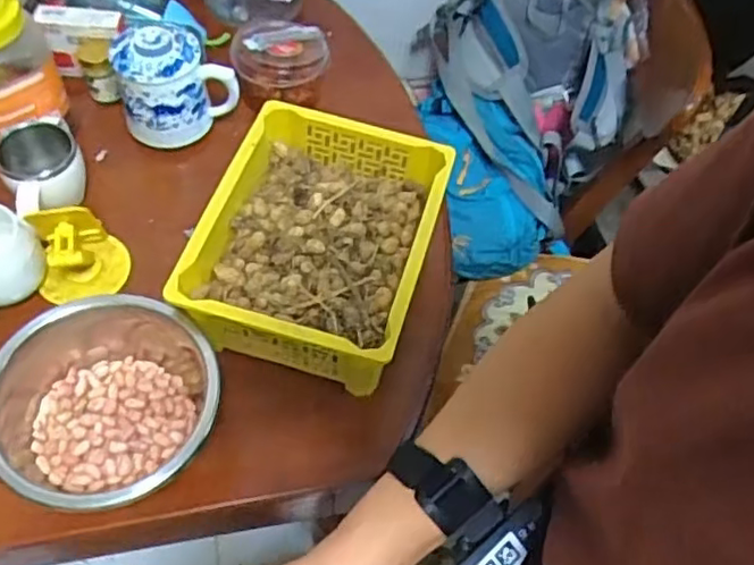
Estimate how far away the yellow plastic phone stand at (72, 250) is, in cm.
71.4
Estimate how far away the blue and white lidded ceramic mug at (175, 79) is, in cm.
82.0
